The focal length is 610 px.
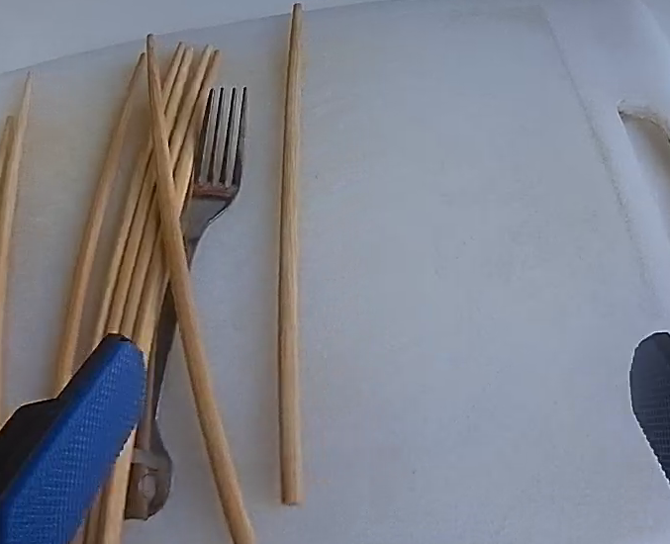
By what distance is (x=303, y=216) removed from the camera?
0.773 ft

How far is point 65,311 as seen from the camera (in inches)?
9.12

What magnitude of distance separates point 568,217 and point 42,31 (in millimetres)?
352

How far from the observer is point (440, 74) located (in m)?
0.26

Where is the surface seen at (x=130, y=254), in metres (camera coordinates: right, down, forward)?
(-0.081, -0.005, 0.232)

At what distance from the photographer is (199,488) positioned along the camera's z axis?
0.621 ft

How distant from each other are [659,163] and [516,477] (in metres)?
0.14

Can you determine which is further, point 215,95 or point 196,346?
point 215,95

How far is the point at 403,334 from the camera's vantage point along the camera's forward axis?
20.6 centimetres

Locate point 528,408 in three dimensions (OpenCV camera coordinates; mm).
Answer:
(61, 45, 186)

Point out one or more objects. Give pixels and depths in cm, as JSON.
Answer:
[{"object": "fork", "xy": [203, 196], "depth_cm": 24.5}]

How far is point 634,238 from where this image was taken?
0.21 m

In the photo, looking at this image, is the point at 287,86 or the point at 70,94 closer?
the point at 287,86

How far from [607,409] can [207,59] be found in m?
0.24

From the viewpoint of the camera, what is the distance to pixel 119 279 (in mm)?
228

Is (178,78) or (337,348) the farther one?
(178,78)

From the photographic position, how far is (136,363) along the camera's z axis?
112 millimetres

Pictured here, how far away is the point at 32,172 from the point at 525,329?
0.24m
